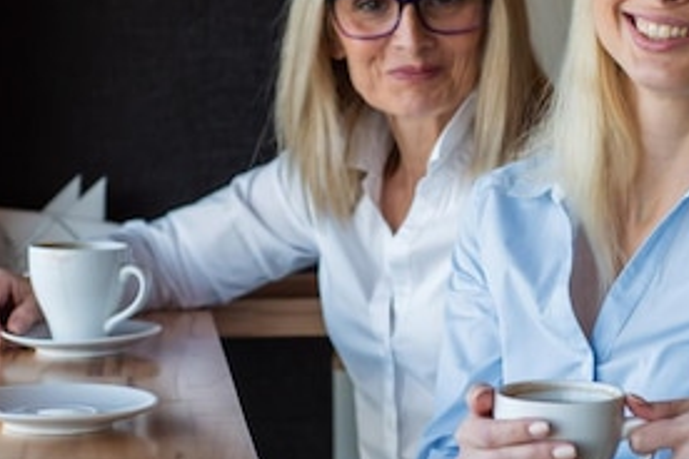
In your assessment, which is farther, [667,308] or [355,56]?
[355,56]

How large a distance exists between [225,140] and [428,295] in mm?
661

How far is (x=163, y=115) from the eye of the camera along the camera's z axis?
270 cm

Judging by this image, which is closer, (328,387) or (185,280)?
(185,280)

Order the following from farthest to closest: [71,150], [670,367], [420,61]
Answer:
[71,150] → [420,61] → [670,367]

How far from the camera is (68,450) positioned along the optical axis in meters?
1.49

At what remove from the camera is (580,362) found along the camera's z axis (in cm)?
165

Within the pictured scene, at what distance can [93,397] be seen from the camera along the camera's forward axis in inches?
64.3

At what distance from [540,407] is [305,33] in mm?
973

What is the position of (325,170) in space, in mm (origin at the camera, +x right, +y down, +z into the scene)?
(-21, -66, 2257)

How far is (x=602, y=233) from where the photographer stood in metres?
1.72

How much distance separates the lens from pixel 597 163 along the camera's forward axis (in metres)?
1.75

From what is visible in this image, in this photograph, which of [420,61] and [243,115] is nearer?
[420,61]

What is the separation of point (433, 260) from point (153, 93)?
69 cm

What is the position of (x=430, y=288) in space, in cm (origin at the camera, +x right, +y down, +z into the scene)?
(9, 6, 213)

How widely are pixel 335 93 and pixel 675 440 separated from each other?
98 centimetres

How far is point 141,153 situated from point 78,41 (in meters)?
0.17

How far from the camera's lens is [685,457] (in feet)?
4.53

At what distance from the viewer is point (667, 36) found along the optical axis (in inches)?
66.0

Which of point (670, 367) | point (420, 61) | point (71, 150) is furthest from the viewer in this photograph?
point (71, 150)

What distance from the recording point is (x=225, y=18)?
8.85ft

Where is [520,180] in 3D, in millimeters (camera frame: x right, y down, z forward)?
(159, -44, 1814)

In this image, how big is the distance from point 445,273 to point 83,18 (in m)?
0.77
